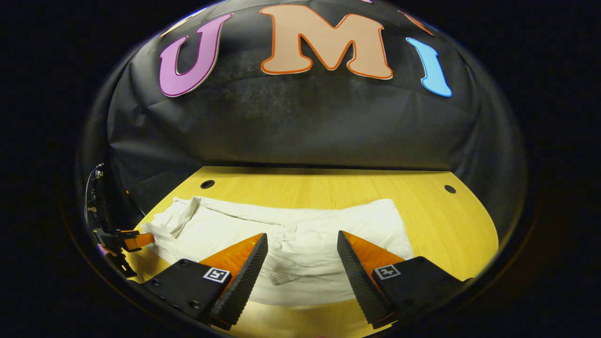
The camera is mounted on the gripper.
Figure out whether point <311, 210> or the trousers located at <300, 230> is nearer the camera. the trousers located at <300, 230>
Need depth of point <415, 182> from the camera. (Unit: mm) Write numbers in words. four hundred four millimetres
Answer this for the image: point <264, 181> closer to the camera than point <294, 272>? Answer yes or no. no
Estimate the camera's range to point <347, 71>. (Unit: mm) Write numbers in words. two hundred ninety-three millimetres
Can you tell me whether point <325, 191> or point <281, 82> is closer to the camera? point <281, 82>
